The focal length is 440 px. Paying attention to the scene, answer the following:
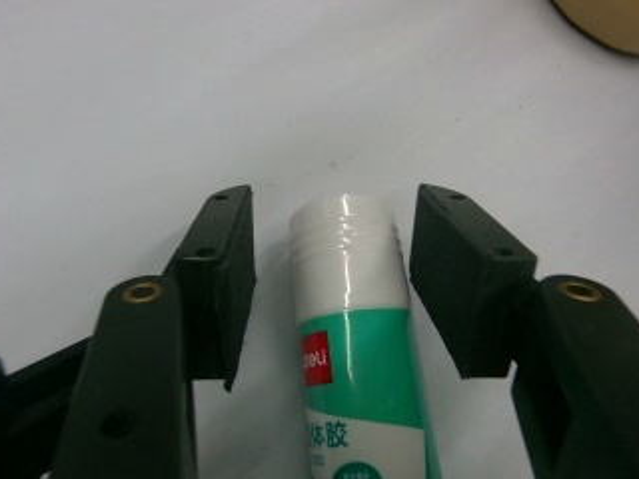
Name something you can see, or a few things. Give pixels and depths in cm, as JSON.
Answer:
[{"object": "glue stick", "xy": [356, 340], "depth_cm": 8.5}]

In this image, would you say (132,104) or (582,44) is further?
(582,44)

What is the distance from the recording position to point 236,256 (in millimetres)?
79

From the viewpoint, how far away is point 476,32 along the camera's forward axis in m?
0.16

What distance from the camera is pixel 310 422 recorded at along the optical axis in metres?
0.09

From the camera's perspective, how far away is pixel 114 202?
0.12 m

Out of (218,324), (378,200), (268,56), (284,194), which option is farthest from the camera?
(268,56)

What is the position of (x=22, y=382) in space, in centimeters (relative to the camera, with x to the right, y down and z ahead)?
(-4.2, 2.0, 6.0)

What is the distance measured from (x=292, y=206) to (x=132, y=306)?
6.4 cm

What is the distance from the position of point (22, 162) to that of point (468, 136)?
0.13 metres

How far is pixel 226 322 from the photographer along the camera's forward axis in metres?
0.07

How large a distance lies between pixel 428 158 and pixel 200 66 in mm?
79

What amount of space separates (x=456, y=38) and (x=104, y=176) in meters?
0.13

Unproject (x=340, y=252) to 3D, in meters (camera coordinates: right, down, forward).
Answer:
(0.004, 0.003, 0.090)

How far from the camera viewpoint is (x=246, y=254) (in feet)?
0.29

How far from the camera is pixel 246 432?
0.323ft

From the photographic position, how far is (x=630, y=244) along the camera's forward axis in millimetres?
127
